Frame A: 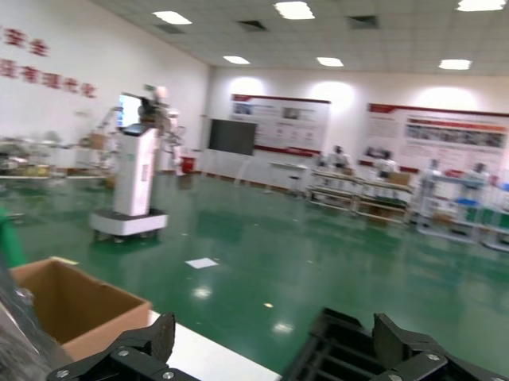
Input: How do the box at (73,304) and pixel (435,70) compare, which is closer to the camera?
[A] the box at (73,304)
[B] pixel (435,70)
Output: [A] the box at (73,304)
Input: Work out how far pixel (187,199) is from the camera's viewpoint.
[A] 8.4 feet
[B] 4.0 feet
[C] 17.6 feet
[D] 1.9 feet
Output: [C] 17.6 feet
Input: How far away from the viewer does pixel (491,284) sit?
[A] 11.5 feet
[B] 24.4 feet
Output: [A] 11.5 feet
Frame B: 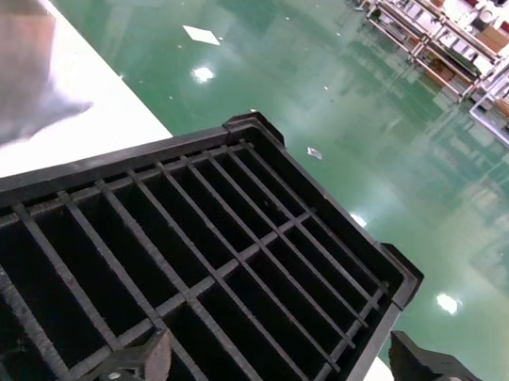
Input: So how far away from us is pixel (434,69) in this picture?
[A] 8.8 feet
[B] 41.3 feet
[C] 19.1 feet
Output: [C] 19.1 feet
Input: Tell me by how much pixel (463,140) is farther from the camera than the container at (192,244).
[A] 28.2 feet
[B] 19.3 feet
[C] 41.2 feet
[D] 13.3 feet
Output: [D] 13.3 feet
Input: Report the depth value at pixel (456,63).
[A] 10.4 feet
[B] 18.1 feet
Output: [B] 18.1 feet
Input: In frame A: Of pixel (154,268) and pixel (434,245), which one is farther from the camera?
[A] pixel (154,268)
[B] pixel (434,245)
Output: [B] pixel (434,245)
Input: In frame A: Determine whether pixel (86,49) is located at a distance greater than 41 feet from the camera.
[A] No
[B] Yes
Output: [A] No
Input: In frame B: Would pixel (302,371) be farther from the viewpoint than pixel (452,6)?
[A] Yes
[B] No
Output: [B] No
